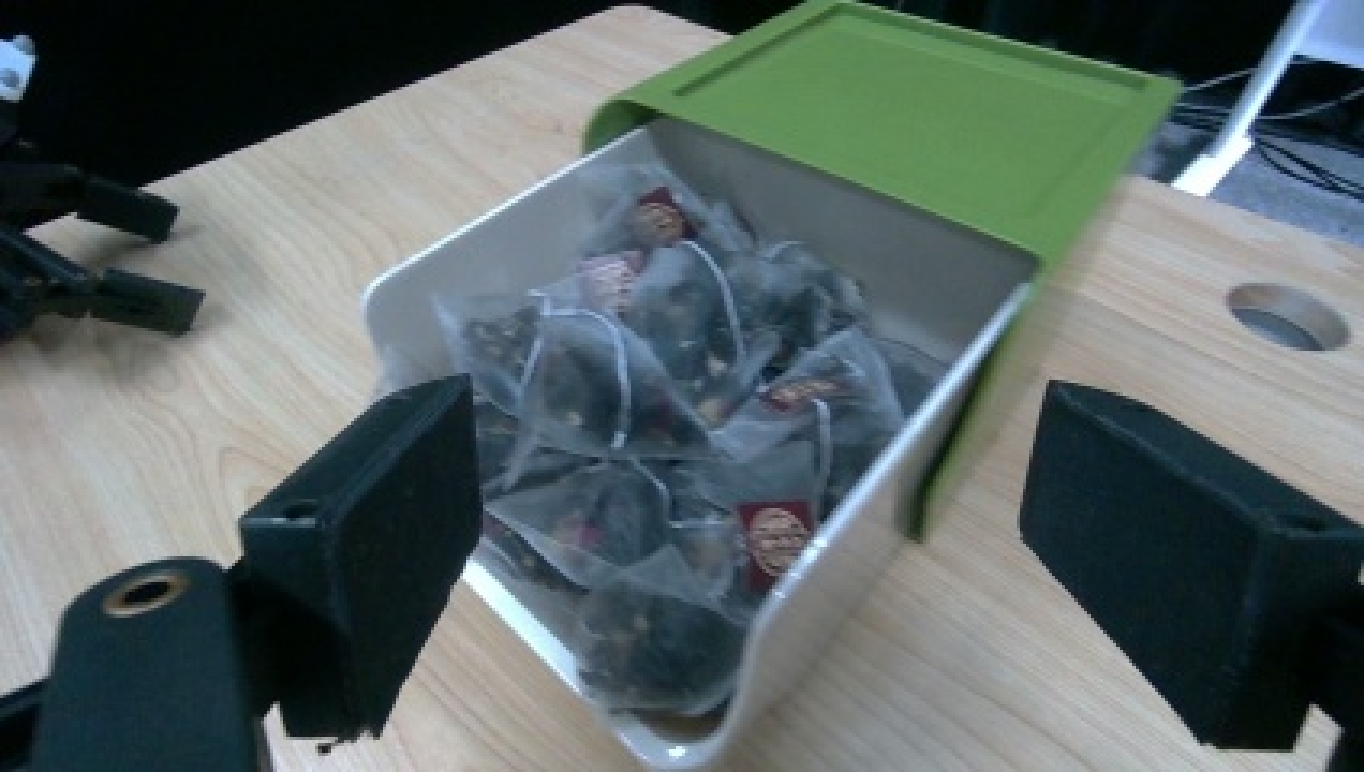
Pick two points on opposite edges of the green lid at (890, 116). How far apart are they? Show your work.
True span ≈ 13.8 cm
Edges: (681, 64), (1118, 174)
Apparent span = √((1118 - 681)² + (174 - 64)²) = 451 px
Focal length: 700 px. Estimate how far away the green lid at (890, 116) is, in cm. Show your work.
Depth = focal length × true span / apparent span = 700 × 13.8 / 451 = 21.4 cm
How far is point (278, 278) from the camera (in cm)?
37.1
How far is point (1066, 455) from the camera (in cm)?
8.8
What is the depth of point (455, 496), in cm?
8.8
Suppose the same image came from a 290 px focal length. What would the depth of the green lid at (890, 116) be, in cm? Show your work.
Depth = focal length × true span / apparent span = 290 × 13.8 / 451 = 8.9 cm
